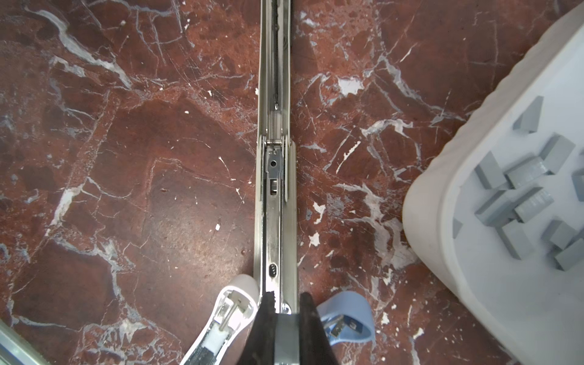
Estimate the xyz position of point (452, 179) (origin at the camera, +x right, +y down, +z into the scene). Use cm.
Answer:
(8.6, -0.2, 10.5)

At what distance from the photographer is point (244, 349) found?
63 mm

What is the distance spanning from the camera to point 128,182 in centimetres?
18.2

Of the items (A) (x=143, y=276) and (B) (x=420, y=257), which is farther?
(A) (x=143, y=276)

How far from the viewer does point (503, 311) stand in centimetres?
16.0

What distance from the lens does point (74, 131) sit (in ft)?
0.611

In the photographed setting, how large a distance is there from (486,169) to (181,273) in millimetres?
260

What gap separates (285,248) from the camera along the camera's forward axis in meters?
0.164

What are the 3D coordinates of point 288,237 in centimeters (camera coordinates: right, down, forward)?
(0.3, 4.0, 16.6)

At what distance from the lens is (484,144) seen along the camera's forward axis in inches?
4.09

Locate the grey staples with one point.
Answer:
(533, 204)

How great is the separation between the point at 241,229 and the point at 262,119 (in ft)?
0.286

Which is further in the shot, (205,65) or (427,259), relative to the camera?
(205,65)

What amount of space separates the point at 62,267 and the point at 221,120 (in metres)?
0.188

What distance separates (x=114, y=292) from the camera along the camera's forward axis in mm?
180

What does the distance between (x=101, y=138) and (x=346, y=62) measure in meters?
0.225

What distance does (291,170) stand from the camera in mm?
168
